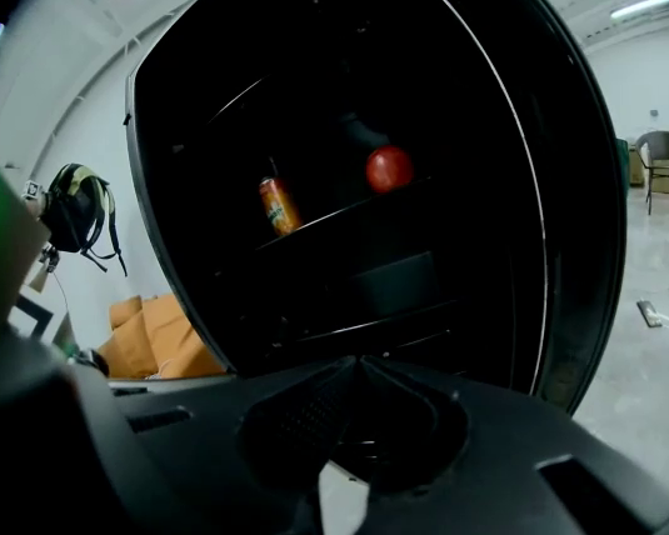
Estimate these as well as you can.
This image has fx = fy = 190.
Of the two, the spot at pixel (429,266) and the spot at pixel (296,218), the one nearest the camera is the spot at pixel (296,218).
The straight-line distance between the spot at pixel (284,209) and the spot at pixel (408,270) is 11.6 inches.
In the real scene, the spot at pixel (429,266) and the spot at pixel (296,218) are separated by 11.9 inches, point to point.
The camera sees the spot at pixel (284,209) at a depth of 12.6 inches.
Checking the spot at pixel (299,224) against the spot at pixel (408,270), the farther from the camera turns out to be the spot at pixel (408,270).
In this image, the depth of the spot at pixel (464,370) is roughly 12.9 inches.
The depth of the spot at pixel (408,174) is 9.4 inches.
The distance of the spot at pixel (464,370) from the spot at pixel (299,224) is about 18.2 inches.
